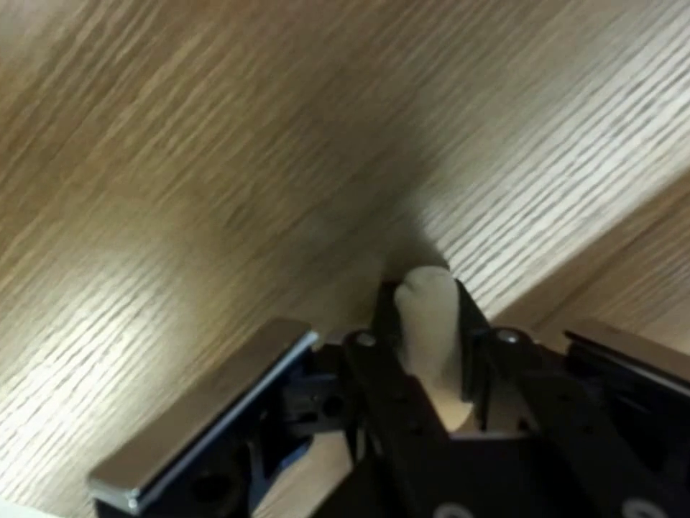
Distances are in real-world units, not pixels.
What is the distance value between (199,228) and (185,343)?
4.3cm

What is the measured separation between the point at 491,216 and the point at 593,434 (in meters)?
0.09

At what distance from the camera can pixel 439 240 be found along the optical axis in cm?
16.7

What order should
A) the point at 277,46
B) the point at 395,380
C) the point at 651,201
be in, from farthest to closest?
1. the point at 651,201
2. the point at 277,46
3. the point at 395,380

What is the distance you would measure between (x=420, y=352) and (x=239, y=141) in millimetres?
73

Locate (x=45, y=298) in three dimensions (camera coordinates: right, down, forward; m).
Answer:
(-0.090, 0.012, 0.157)

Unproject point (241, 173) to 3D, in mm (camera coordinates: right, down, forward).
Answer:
(-29, -24, 146)

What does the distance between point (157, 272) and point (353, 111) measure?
7.5 centimetres

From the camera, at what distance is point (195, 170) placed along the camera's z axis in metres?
0.14

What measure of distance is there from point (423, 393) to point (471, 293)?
0.285 feet

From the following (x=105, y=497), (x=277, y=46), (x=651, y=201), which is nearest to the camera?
(x=105, y=497)

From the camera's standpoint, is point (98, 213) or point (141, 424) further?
point (141, 424)

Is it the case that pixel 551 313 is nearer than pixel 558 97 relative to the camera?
No

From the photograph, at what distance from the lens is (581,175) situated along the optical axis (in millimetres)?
163

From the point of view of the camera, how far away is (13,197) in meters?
0.14

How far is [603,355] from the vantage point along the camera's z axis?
119 mm

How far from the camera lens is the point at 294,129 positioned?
142mm

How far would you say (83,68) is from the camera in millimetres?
126

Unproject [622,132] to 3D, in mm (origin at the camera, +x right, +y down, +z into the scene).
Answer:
(82, -37, 158)

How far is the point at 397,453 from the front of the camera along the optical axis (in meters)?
0.08

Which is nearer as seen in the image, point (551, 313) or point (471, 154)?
point (471, 154)

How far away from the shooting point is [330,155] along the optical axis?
0.482 ft

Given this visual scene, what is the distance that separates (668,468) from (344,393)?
0.07 metres
